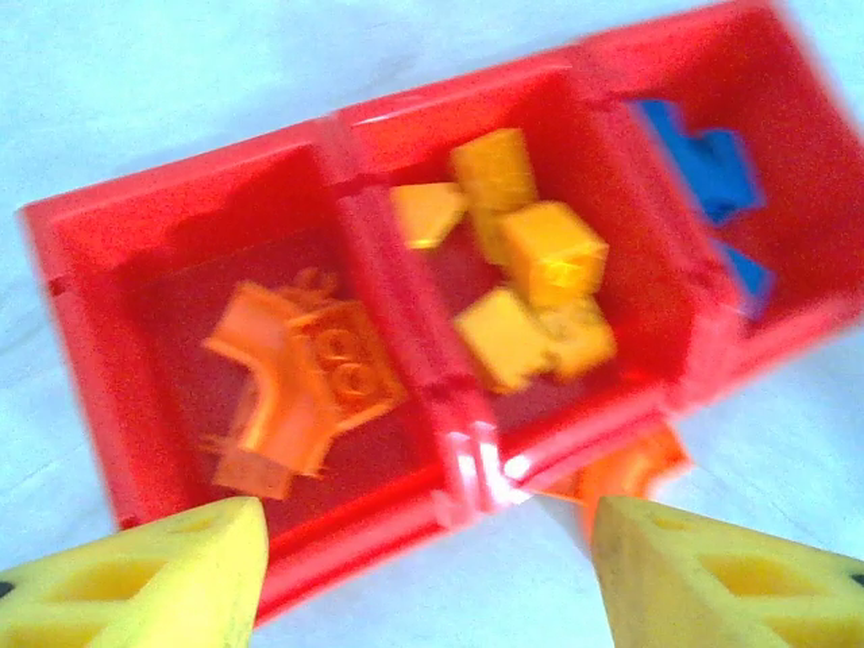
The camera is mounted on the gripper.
Keeping the bins at (x=392, y=251) still, would the gripper need to go left to be in line with it?

yes

gripper left or right of the orange bricks?

right

With respect to the image's vertical axis, is the orange bricks displaced down or up from the bins at (x=392, y=251)?

down

